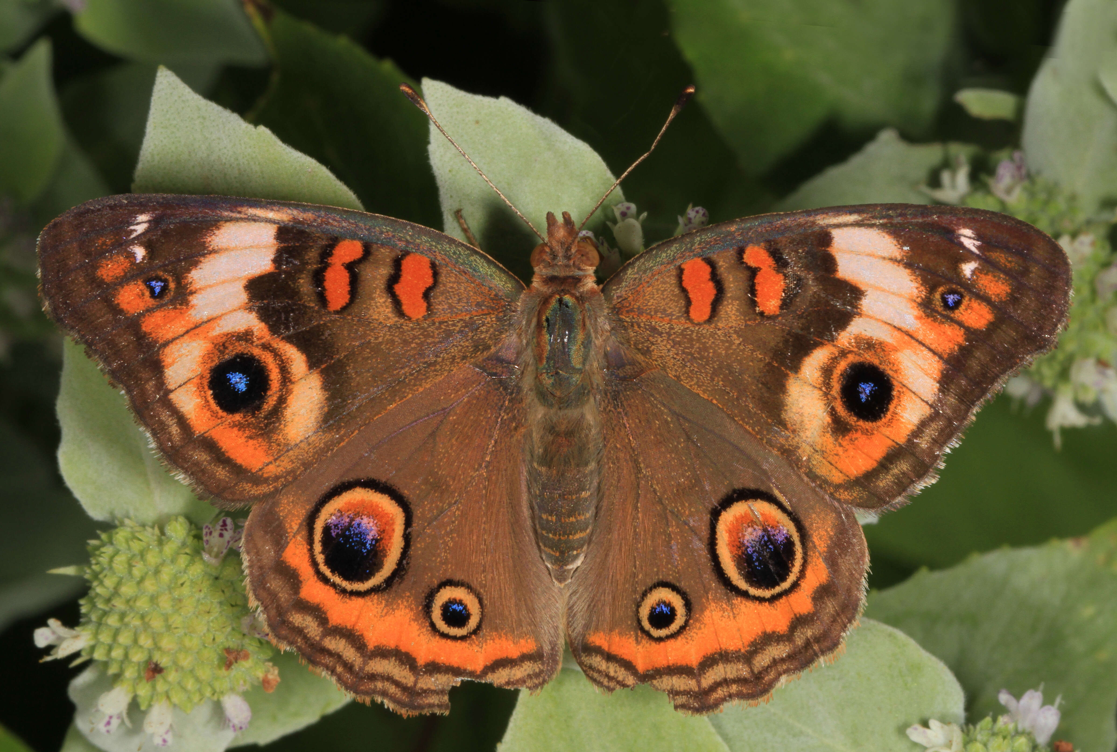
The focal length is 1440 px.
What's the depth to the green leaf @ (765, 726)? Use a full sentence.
The camera is separated from the green leaf @ (765, 726) by 8.0 cm.
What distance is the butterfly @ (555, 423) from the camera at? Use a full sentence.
The distance between the lens and the butterfly @ (555, 423) is 8.0 cm.
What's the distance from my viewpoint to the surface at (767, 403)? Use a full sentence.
Relative to the camera, the surface at (767, 403) sits at a depth of 7.7 cm.
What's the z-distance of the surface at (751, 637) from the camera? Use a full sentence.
The distance between the lens and the surface at (751, 637) is 7.5 cm.
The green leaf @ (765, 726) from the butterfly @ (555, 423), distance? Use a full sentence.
The segment joining the green leaf @ (765, 726) and the butterfly @ (555, 423) has a length of 2.0 cm.
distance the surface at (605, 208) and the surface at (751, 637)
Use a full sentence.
In the real scene, the surface at (605, 208) and the surface at (751, 637) are separated by 2.6 cm, point to point.
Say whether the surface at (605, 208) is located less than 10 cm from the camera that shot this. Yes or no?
Yes
